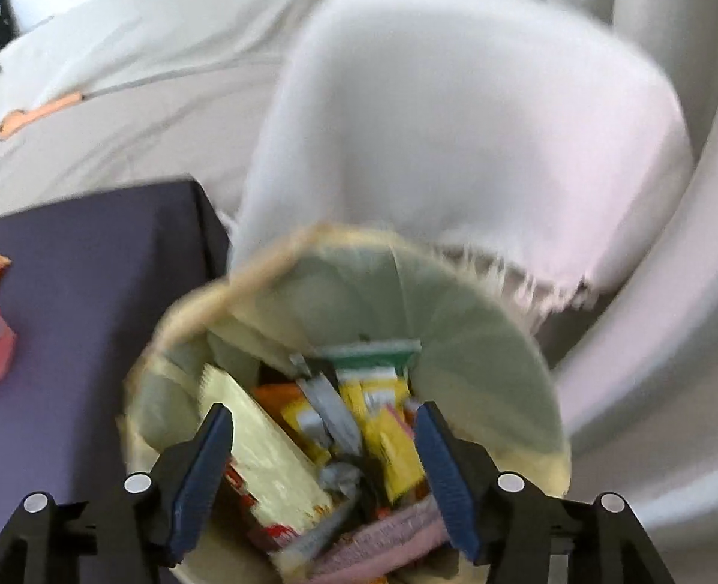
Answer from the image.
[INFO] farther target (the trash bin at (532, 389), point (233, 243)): Point (233, 243).
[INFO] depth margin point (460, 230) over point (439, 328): 7.6 cm.
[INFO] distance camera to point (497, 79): 20.0 cm.
